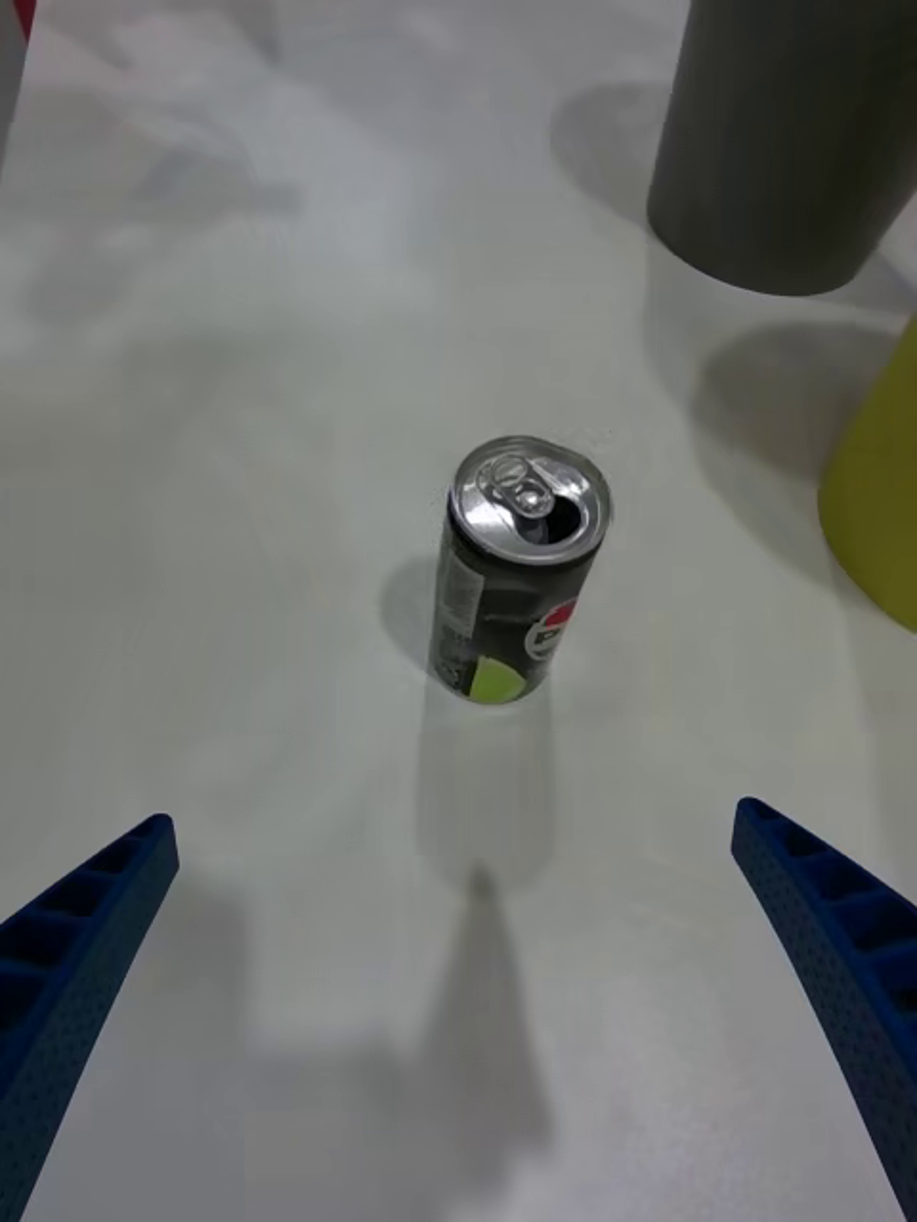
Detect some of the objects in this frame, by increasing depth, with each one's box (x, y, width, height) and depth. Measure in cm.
black soda can: [430, 437, 181, 268], 23.0 cm
dark gray cylindrical container: [648, 0, 269, 294], 41.2 cm

